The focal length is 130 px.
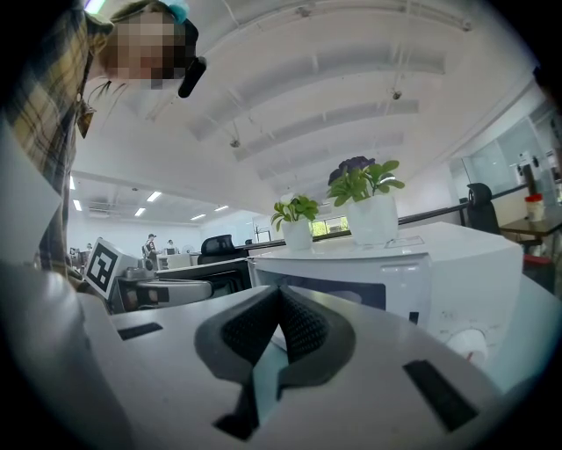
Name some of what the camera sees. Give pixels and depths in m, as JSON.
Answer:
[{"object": "microwave", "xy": [395, 273], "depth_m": 0.103}]

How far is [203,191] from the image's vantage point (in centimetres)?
289.0

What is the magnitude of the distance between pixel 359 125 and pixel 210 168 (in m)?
4.062

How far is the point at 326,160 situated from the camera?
4.079 m

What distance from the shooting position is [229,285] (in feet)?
0.957

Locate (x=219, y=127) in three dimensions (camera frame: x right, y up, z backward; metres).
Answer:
(-1.339, 2.050, -2.381)

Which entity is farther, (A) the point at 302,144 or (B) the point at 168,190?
(A) the point at 302,144

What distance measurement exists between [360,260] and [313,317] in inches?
3.84

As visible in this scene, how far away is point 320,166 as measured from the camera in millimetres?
4374

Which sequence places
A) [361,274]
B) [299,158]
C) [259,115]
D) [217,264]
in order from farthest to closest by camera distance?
[299,158], [259,115], [217,264], [361,274]

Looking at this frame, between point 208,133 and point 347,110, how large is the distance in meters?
3.264

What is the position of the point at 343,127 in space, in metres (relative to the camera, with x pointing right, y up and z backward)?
(1.646, 2.495, -2.855)

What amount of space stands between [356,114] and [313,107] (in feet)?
3.687

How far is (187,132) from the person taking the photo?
224.3cm

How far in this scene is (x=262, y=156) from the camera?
3851 mm

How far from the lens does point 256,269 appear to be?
1.050 feet

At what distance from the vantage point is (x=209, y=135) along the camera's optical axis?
251.5 cm

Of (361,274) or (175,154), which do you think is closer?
(361,274)
